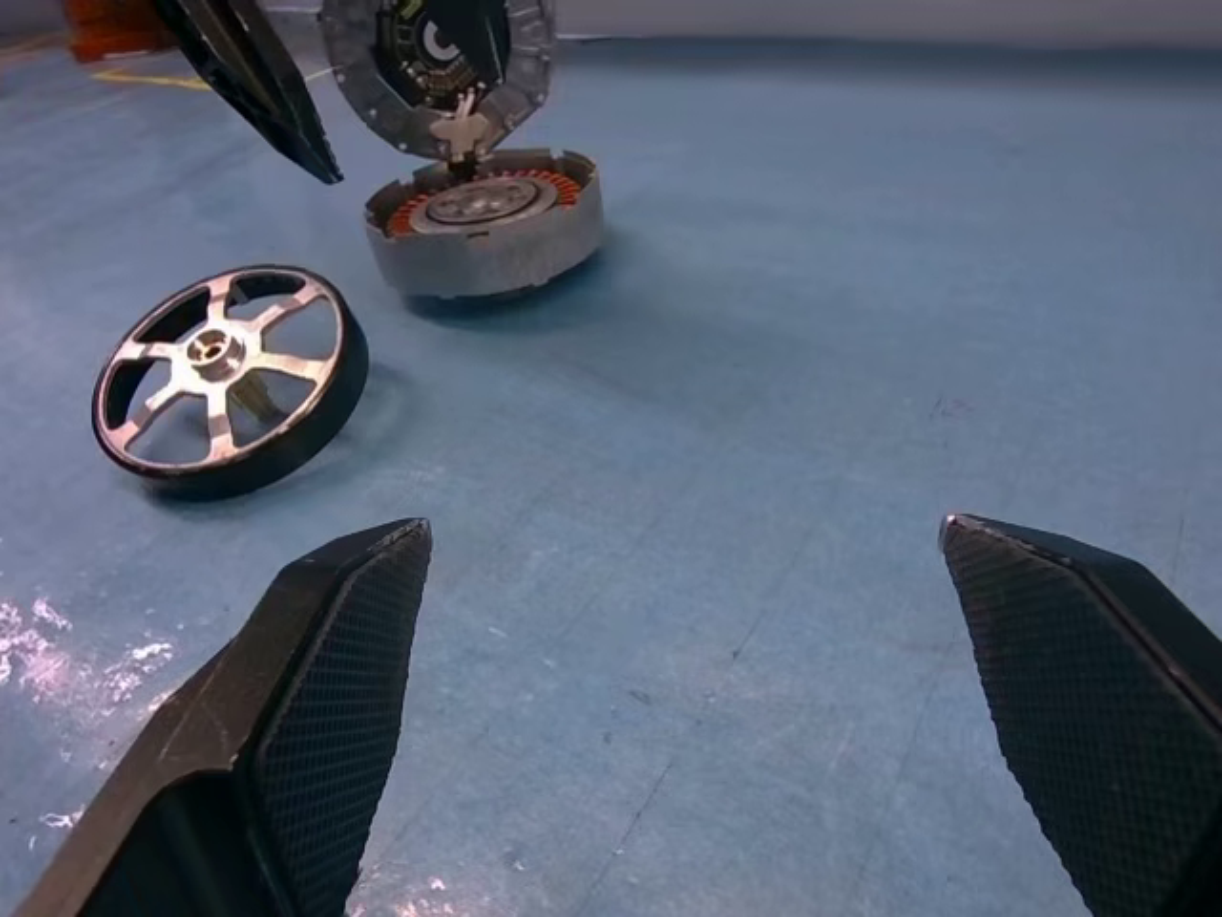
Question: Told to pick the object farther right in the photo, which should the robot choose: the silver-grey round metal housing or the spoked rotor?
Answer: The silver-grey round metal housing.

Question: Tracing a straight line with your finger from the spoked rotor toward the silver-grey round metal housing, do you move right or left?
Answer: Right.

